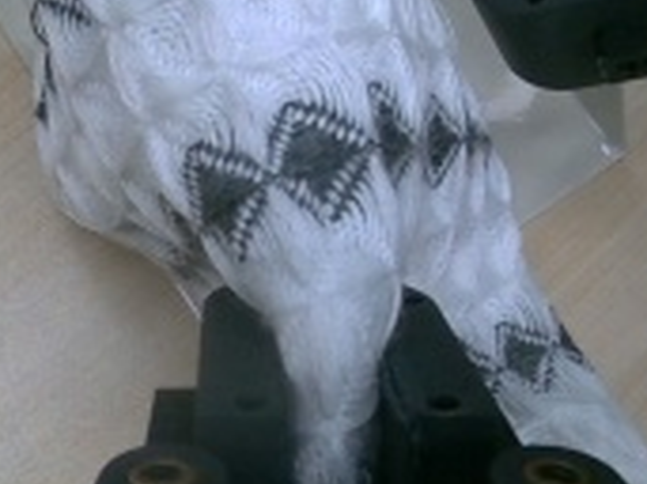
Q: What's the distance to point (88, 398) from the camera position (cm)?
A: 13.1 centimetres.
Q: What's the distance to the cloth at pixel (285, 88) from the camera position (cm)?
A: 8.1 centimetres.
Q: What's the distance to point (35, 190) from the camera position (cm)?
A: 14.1 centimetres.
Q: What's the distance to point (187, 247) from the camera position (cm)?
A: 9.2 centimetres.
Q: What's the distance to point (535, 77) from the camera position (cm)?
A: 14.3 centimetres.
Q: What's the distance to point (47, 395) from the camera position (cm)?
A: 13.0 centimetres.
